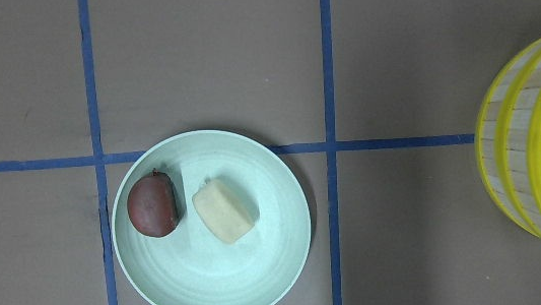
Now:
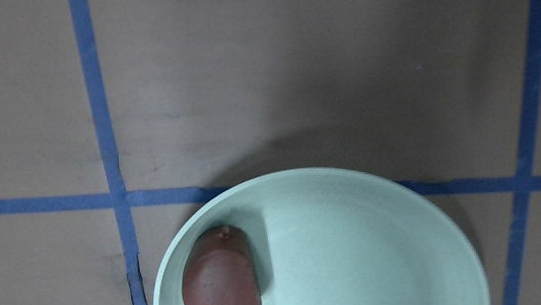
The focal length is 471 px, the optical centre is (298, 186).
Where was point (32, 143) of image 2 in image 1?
[52, 125]
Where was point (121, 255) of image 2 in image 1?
[97, 196]
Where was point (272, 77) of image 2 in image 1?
[187, 87]
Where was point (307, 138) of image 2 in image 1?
[207, 121]
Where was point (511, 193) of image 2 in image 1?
[325, 152]
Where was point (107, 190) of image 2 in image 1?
[92, 154]
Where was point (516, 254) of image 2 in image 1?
[335, 192]
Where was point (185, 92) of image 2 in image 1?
[139, 95]
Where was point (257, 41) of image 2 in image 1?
[179, 67]
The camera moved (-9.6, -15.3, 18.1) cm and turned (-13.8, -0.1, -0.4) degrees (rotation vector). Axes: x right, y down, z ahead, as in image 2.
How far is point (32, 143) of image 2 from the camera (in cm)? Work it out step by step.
In image 1: (52, 125)
Lens distortion: small
Without the rotation = (52, 125) rotated by (13.8, 0.1, 0.4) degrees = (38, 2)
Disparity in y = 2 - 143 = -141 px
Pixels from centre = 2 - 186 = -184 px
Depth = (focal length * move down - pixels from centre * move ahead) / disparity = (471 * (-15.3) - (-184) * 18.1) / (-141) = (-7206.3 - (-3330.4)) / (-141) = -3875.9 / (-141) = 27.5 cm
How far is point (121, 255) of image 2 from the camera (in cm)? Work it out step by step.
In image 1: (97, 196)
Lens distortion: small
Without the rotation = (97, 196) rotated by (13.8, 0.1, 0.4) degrees = (93, 79)
Disparity in y = 79 - 255 = -176 px
Pixels from centre = 79 - 186 = -107 px
Depth = (focal length * move down - pixels from centre * move ahead) / disparity = (471 * (-15.3) - (-107) * 18.1) / (-176) = (-7206.3 - (-1936.7)) / (-176) = -5269.6 / (-176) = 29.9 cm
